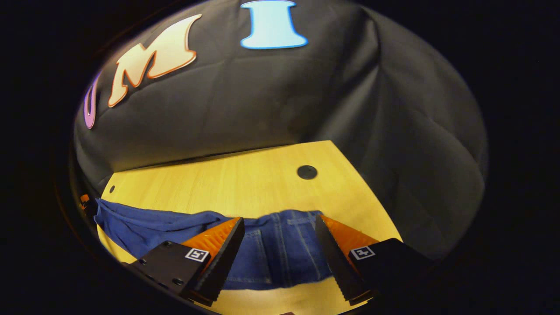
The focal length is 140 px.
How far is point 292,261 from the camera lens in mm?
169

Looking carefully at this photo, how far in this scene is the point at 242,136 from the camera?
360 mm

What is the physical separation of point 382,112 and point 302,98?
301 mm

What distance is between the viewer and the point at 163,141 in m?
0.283

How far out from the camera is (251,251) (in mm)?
186

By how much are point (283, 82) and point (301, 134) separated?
20.0 cm

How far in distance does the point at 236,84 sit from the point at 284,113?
154mm

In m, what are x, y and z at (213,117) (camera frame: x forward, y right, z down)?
(0.288, -0.156, -0.116)

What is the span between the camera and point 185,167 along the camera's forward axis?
368mm

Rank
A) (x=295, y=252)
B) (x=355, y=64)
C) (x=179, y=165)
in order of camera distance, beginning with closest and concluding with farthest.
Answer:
1. (x=295, y=252)
2. (x=355, y=64)
3. (x=179, y=165)

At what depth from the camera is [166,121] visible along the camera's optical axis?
0.251 metres

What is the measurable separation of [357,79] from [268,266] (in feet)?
1.873

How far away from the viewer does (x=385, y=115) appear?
1.204ft

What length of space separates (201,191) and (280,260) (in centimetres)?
25.1

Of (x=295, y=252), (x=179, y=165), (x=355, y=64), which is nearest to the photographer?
(x=295, y=252)

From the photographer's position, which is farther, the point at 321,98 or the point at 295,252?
the point at 321,98

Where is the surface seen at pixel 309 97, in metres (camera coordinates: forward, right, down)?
(0.335, 0.077, -0.190)

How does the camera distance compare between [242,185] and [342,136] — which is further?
[342,136]

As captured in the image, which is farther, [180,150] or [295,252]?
[180,150]

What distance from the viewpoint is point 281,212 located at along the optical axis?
25.3cm

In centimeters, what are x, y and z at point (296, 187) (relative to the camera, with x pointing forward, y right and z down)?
(31.8, 3.8, 6.9)

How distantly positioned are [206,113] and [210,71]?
0.111 meters
